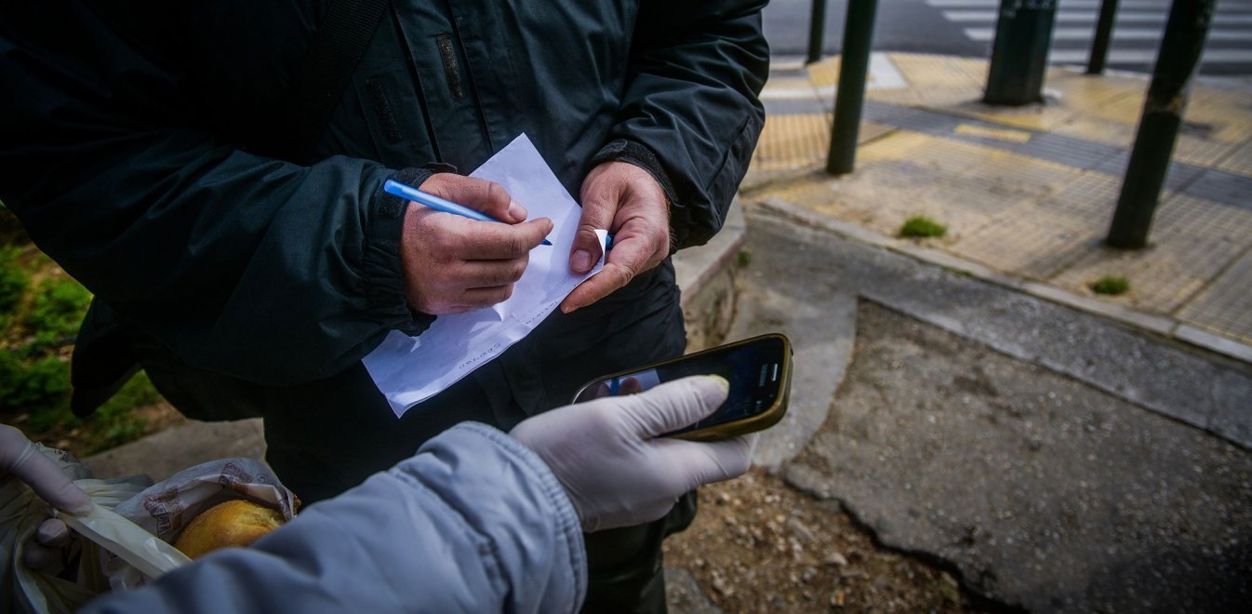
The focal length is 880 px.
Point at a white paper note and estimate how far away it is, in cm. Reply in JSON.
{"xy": [501, 320], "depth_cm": 65.6}
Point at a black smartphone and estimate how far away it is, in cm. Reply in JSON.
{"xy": [731, 364], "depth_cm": 64.9}
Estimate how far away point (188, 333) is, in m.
0.602
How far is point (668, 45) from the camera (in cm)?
77.1
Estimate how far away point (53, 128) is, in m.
0.538
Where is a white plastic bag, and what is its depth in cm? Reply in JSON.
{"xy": [185, 506], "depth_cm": 59.3}
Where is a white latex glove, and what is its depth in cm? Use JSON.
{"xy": [635, 451], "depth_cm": 54.4}
